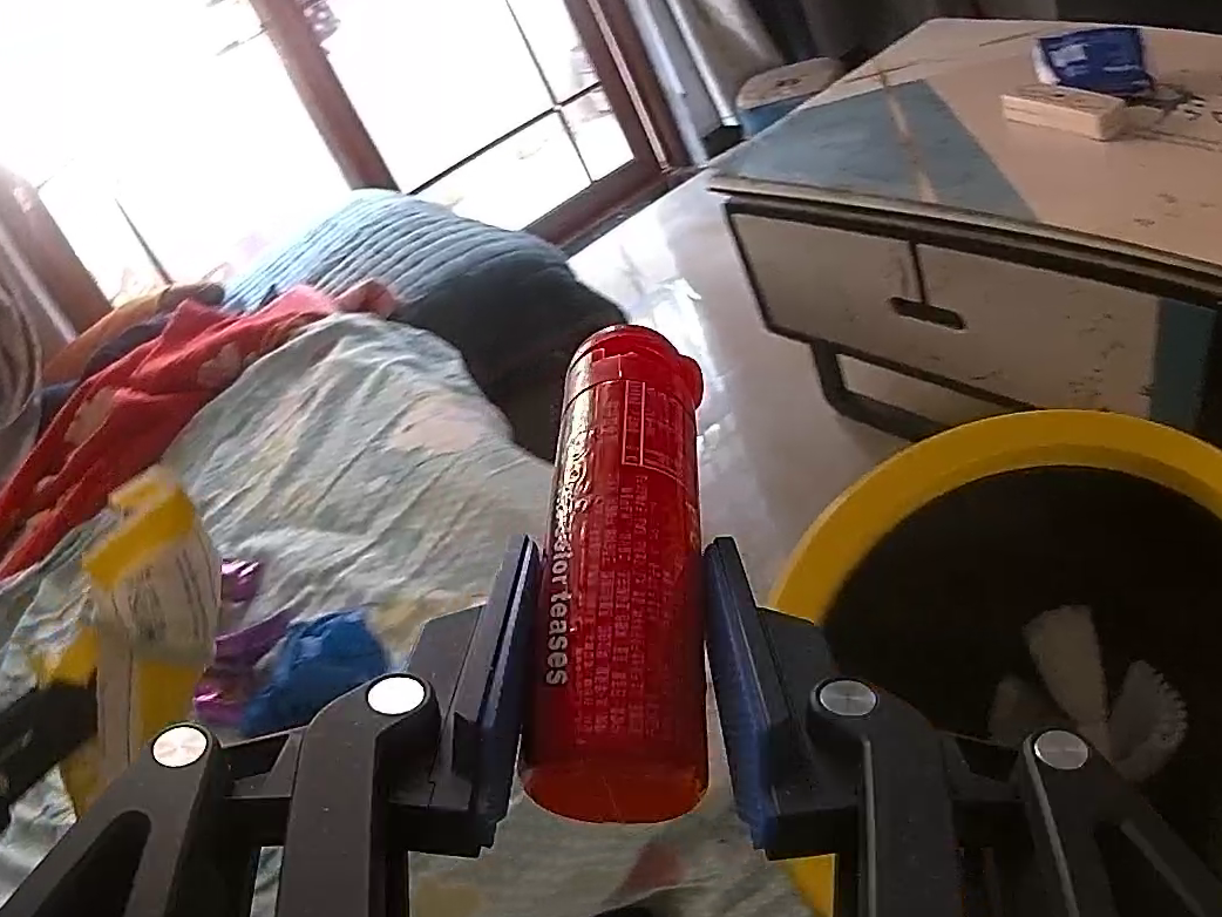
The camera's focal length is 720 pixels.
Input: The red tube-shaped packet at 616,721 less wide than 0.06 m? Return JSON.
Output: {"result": true}
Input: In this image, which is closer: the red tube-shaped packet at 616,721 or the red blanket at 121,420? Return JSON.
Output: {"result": "red tube-shaped packet"}
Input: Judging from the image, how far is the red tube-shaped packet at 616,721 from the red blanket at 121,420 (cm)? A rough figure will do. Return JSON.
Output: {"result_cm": 70}
